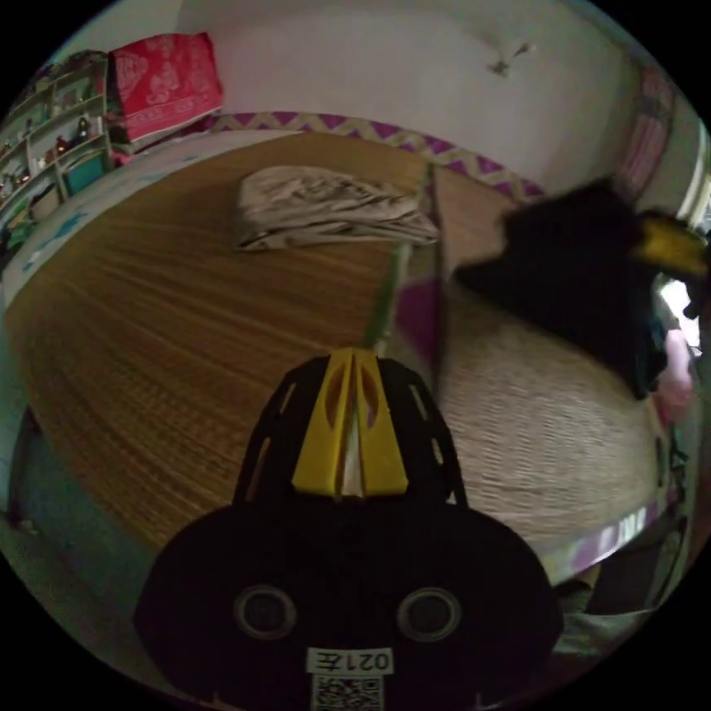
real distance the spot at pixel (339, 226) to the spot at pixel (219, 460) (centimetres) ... 47.2
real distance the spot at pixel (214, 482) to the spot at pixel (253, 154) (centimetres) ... 129.8
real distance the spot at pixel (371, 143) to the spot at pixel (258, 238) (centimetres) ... 164.6
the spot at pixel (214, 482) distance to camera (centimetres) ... 20.4
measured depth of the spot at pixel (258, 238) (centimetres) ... 37.9
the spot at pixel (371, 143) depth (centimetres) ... 127.8
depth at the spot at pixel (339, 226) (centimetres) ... 45.3
